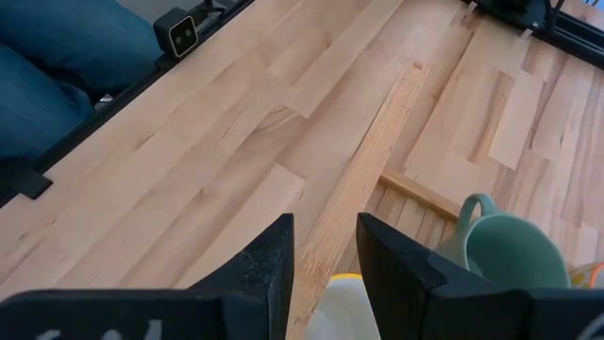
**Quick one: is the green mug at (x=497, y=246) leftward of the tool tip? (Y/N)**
N

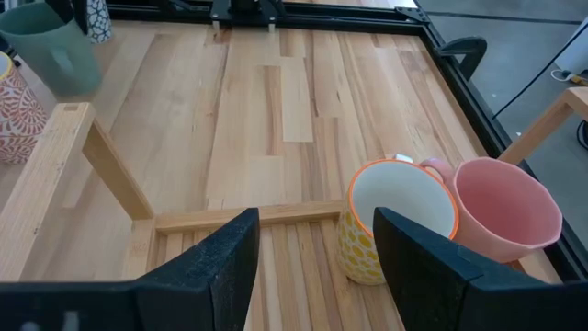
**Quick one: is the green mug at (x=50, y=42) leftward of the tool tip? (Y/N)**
Y

